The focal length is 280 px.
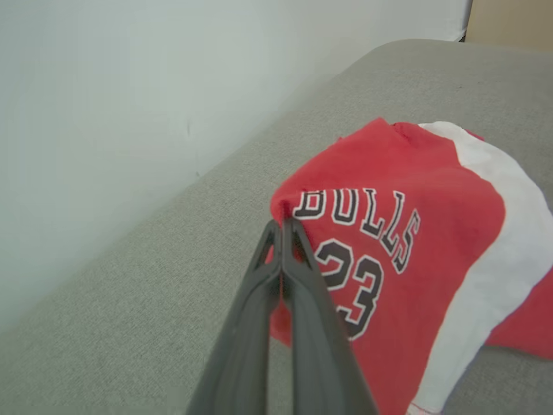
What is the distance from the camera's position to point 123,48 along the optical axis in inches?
14.13

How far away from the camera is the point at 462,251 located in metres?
0.13

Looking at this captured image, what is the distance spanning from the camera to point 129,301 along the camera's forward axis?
0.787 ft

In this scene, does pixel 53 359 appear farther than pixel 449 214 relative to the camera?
Yes

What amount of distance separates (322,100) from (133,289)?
14.78 inches

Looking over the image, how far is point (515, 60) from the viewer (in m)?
0.42

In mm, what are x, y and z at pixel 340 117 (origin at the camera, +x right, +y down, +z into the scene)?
(88, -126, 389)

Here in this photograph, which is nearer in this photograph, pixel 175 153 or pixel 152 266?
pixel 152 266

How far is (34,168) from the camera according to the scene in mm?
342

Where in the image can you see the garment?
[427,202]

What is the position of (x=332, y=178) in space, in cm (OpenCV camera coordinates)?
(2.6, -1.4, 13.5)

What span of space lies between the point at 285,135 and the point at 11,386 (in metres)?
0.38

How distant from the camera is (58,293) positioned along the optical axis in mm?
283

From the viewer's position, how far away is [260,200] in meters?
0.30

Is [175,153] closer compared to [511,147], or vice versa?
[511,147]

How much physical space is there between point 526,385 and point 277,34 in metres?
0.58

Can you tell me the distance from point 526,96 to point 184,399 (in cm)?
48.4

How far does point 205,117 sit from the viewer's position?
18.97 inches
